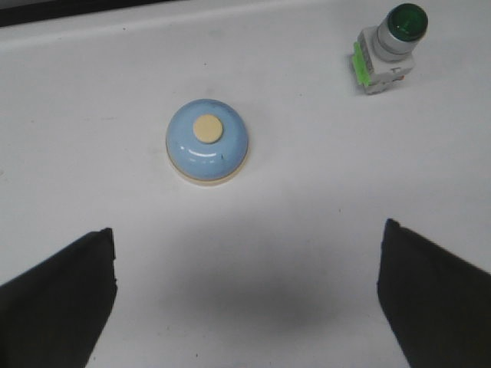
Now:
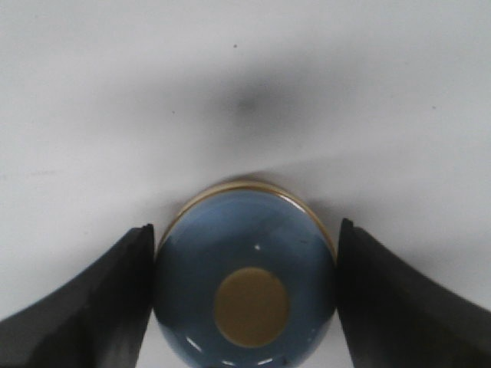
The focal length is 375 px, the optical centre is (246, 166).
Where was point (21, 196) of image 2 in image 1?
[89, 129]
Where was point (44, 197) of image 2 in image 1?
[101, 130]
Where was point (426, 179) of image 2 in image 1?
[300, 128]
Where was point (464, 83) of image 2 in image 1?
[317, 83]
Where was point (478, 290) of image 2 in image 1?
[331, 187]
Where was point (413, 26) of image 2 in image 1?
[290, 56]
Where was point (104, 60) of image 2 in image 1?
[138, 66]
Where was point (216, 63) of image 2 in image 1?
[194, 69]
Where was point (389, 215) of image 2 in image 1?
[281, 146]
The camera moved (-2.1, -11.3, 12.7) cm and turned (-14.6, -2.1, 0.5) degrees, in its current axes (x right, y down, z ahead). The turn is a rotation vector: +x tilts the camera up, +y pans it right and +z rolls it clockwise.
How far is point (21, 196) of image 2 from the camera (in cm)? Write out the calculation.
Same point in image 1: (89, 129)
Lens distortion: small
Without the rotation = (89, 129) rotated by (14.6, 2.1, -0.5) degrees = (95, 31)
Shift in y = 31 - 196 = -165 px
Pixels from centre = 31 - 166 = -135 px
Depth = (focal length × move down - pixels from centre × move ahead) / shift = (375 × (-11.3) - (-135) × 12.7) / (-165) = (-4237.5 - (-1714.5)) / (-165) = -2523 / (-165) = 15.3 cm
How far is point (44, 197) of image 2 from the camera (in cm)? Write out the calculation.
Same point in image 1: (101, 130)
Lens distortion: small
Without the rotation = (101, 130) rotated by (14.6, 2.1, -0.5) degrees = (108, 31)
Shift in y = 31 - 197 = -166 px
Pixels from centre = 31 - 166 = -135 px
Depth = (focal length × move down - pixels from centre × move ahead) / shift = (375 × (-11.3) - (-135) × 12.7) / (-166) = (-4237.5 - (-1714.5)) / (-166) = -2523 / (-166) = 15.2 cm
